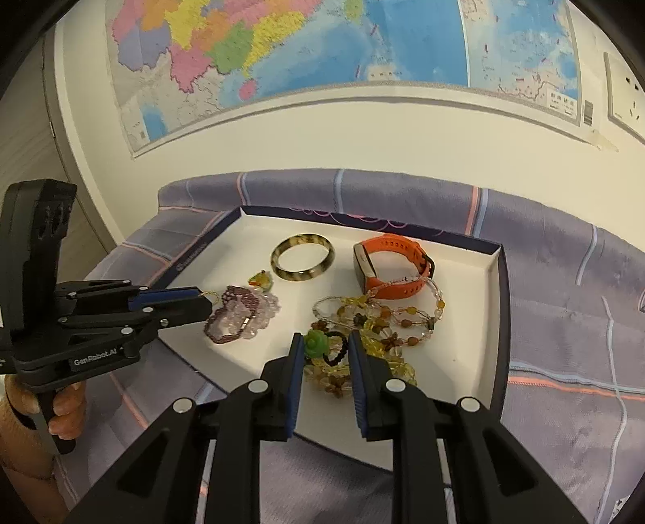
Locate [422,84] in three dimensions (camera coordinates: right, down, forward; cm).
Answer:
(10.2, -18.5, 19.1)

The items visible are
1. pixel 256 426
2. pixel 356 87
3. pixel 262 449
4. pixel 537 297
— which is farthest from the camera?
pixel 356 87

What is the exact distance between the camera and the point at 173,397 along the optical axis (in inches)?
5.87

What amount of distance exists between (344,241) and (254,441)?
0.210 meters

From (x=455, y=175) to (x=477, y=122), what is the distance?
69 mm

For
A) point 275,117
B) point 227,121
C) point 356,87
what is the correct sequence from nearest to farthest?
point 356,87 < point 275,117 < point 227,121

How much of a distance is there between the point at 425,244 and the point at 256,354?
0.561 ft

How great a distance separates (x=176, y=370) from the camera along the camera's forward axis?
168 millimetres

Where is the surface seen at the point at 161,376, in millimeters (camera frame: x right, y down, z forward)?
(-140, 96, 164)

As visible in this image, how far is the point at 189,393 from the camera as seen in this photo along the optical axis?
151 mm

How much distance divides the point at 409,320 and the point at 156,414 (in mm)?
214

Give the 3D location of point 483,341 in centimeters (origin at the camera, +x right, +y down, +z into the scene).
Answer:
(11.7, 5.6, 14.5)

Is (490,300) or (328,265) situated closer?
(490,300)

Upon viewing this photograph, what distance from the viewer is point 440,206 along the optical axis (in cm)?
24.8

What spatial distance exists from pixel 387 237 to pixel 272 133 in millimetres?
228

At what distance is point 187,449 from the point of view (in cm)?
4.5

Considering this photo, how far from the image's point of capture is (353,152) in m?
0.285

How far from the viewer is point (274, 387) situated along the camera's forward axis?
78 millimetres

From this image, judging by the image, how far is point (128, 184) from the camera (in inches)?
25.23

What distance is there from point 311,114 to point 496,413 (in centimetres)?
34.0

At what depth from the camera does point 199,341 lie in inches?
7.35

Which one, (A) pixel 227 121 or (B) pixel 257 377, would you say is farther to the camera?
(A) pixel 227 121
